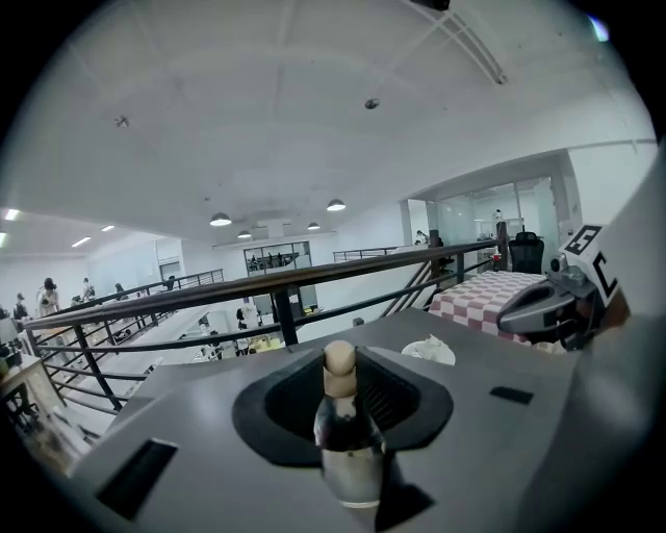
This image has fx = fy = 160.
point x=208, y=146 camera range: 2.06m
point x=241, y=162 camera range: 2.95m
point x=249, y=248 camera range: 6.29m
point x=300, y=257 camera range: 7.01m
